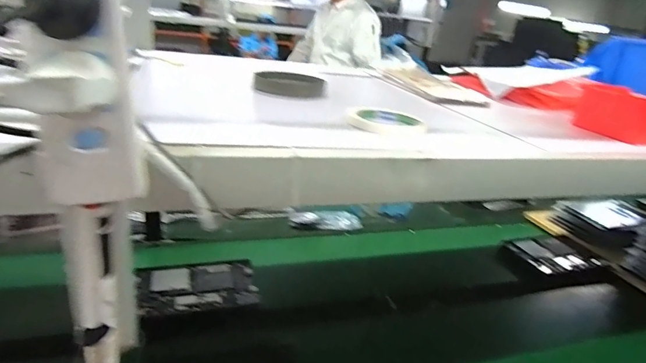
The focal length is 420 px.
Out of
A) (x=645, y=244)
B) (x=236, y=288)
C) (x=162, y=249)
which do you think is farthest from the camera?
(x=645, y=244)

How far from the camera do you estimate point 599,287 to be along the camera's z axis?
118.8 cm

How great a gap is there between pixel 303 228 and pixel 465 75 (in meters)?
0.60

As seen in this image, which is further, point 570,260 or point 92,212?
point 570,260

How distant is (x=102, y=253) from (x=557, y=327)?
1.11 meters

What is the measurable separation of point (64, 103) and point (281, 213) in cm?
105.5

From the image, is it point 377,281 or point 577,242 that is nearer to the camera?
point 377,281

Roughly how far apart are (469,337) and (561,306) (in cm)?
25.6

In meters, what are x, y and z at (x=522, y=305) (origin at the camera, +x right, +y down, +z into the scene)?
(0.524, 0.326, 1.097)

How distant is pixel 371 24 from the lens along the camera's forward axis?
2.27 meters

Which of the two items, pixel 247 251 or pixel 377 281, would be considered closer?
pixel 377 281

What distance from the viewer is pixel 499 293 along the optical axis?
3.595 feet

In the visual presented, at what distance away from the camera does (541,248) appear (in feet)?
4.10

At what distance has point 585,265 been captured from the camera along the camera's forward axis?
46.95 inches

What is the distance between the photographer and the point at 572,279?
3.824 ft

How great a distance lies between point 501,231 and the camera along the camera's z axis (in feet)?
4.40

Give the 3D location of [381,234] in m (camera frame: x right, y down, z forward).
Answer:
(0.176, 0.160, 1.258)

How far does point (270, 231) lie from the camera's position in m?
1.21

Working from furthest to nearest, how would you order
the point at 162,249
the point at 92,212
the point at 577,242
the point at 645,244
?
the point at 577,242 > the point at 645,244 > the point at 162,249 > the point at 92,212

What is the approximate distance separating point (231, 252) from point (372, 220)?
441 mm

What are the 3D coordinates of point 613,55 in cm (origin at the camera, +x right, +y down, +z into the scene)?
(79.3, -34.4, 114.2)

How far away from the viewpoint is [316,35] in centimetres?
254.1

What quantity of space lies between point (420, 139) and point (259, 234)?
0.80 m
